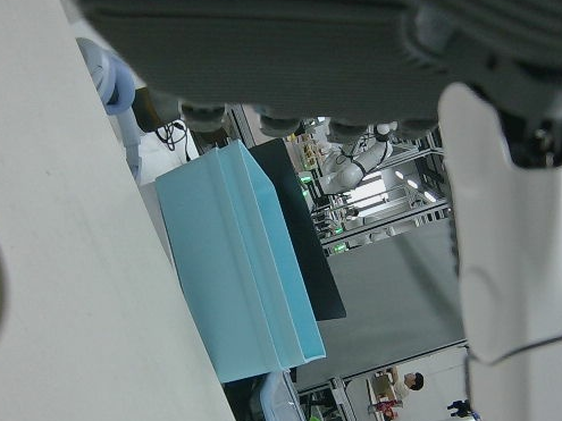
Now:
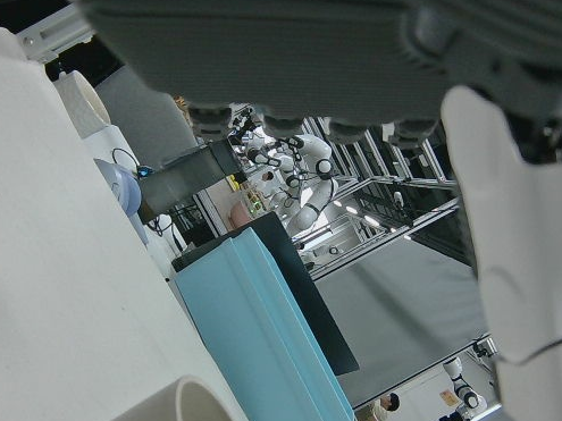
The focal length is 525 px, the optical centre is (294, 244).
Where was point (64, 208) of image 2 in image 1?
[3, 57]
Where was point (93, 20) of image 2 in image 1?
on the gripper
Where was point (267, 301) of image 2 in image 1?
[241, 217]
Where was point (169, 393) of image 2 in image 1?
out of view
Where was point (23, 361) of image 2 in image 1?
out of view
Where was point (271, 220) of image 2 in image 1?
[278, 147]
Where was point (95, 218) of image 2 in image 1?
[49, 83]
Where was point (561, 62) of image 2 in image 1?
on the gripper
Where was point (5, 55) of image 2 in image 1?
out of view
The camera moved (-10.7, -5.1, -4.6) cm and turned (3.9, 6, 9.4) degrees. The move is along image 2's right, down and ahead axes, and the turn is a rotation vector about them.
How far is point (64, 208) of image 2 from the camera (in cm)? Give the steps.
Same point in image 1: (3, 57)
Lens distortion: small
Corrected for the turn = (3, 57) rotated by (-3.9, -6, -9.4) degrees = (-93, 141)
Parallax in x = -93 − 64 = -157 px
Pixels from centre = -93 − 294 = -387 px
Depth = (focal length × move right − pixels from centre × move ahead) / parallax = (525 × (-10.7) − (-387) × (-4.6)) / (-157) = (-5617.5 − 1780.2) / (-157) = -7397.7 / (-157) = 47.1 cm
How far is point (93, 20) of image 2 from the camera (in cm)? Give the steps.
Same point in image 1: it moves with the camera, so can't triangulate
Depth ≈ 7.6 cm
